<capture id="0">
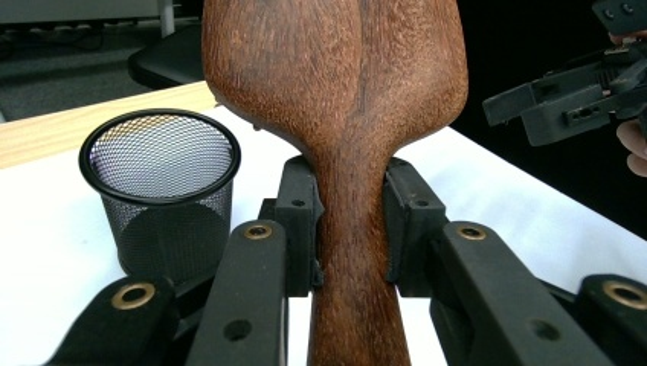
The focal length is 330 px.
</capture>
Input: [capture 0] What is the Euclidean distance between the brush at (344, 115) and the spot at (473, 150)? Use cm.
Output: 44.9 cm.
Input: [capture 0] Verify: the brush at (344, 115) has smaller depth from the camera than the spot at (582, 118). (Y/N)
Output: Y.
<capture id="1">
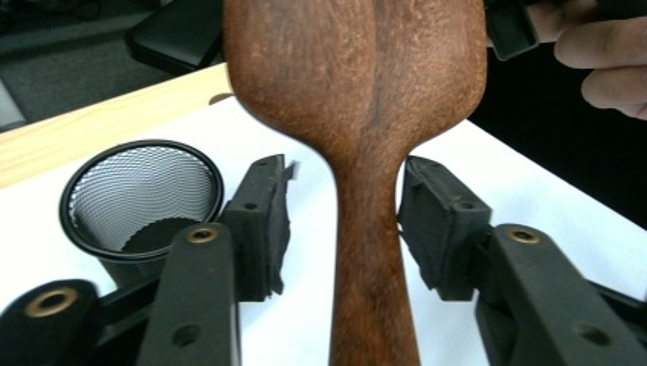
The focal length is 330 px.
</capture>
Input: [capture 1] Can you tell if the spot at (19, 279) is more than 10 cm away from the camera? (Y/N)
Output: Y.
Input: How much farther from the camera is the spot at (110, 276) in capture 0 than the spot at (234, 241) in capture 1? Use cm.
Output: 15.5 cm.
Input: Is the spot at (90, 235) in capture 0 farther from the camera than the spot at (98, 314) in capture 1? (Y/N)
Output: Y.
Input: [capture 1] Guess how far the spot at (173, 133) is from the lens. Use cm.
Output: 36.0 cm.
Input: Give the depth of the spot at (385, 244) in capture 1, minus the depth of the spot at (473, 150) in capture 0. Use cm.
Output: -39.3 cm.
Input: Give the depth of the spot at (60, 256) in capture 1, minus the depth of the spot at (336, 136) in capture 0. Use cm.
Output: 17.0 cm.
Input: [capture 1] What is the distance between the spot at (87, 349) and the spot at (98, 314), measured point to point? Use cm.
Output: 0.6 cm.
